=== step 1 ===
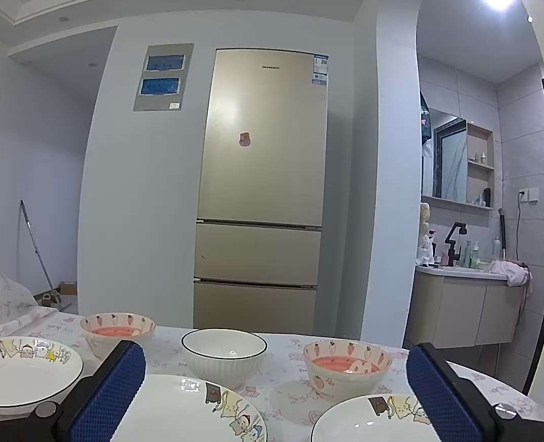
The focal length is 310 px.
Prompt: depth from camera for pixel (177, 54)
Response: about 1.78m

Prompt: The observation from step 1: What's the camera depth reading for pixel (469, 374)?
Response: about 0.40m

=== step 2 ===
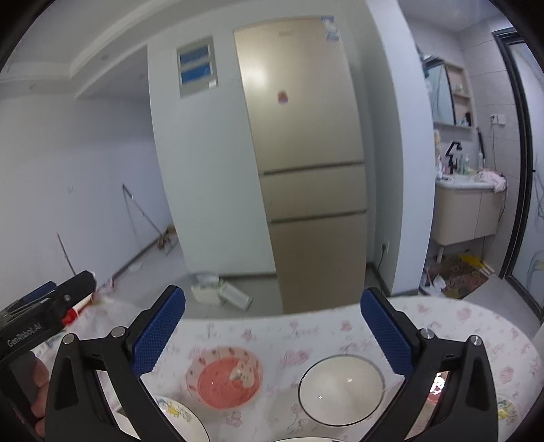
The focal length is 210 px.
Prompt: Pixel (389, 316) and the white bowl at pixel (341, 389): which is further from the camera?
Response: the white bowl at pixel (341, 389)

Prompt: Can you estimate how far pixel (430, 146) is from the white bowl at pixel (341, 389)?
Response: about 1.22m

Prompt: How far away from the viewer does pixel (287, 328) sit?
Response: about 0.40m

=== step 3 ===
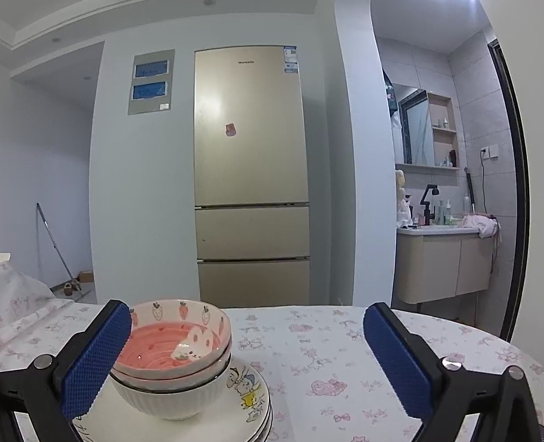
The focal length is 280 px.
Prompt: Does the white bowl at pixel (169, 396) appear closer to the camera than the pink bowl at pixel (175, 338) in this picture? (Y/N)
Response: Y

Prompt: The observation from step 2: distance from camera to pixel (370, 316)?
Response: about 0.09m

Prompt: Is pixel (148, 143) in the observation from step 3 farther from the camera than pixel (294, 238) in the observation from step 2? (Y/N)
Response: Y

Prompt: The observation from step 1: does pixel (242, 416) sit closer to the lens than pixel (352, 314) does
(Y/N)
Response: Y

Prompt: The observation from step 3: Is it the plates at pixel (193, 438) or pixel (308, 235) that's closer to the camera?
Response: the plates at pixel (193, 438)

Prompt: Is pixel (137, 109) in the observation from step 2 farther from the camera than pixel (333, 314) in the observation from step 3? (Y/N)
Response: Y

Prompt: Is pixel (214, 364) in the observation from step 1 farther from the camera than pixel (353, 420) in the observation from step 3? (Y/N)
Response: Y

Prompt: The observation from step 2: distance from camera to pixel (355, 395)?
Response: about 0.21m

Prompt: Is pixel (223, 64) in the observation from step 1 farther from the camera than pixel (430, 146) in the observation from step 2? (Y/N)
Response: Y

